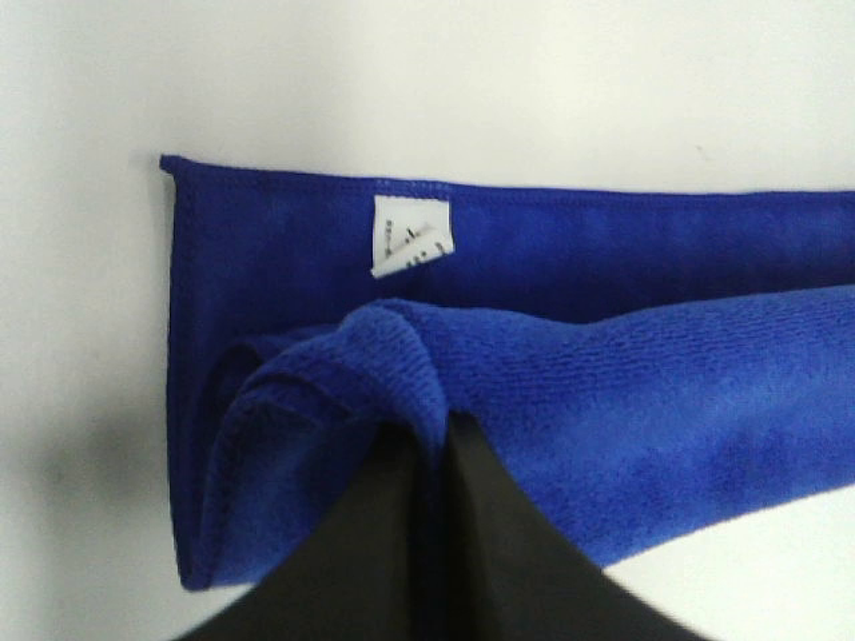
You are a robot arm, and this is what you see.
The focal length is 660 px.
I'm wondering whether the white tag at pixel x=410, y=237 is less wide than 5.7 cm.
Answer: yep
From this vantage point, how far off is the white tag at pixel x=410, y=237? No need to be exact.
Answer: Roughly 20 cm from the viewpoint.
